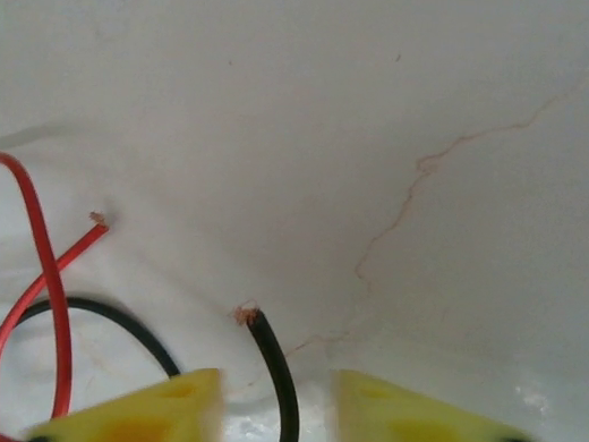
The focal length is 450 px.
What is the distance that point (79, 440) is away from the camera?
0.203 feet

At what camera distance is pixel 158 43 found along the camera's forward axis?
0.11m

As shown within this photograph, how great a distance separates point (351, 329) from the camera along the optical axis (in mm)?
108

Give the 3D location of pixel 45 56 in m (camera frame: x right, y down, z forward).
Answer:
(-0.069, -0.046, 0.120)

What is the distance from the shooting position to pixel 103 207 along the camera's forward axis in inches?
4.77

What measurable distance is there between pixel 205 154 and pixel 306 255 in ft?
0.12

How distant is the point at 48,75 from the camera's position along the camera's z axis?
0.12 metres

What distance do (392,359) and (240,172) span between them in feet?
0.19

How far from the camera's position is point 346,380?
8.7cm

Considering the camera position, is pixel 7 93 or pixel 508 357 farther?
pixel 7 93

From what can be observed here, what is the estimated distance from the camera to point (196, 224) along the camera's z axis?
0.12 meters

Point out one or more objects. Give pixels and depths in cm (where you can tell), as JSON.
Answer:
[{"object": "table", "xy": [445, 108], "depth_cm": 9.7}, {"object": "black cable", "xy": [273, 357]}]

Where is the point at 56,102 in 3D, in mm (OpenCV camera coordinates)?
(-66, -33, 121)

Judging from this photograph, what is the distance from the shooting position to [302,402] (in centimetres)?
11.3

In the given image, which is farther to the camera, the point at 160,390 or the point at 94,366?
the point at 94,366

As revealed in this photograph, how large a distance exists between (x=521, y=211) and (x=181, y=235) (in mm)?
81

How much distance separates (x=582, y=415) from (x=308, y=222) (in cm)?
7.3
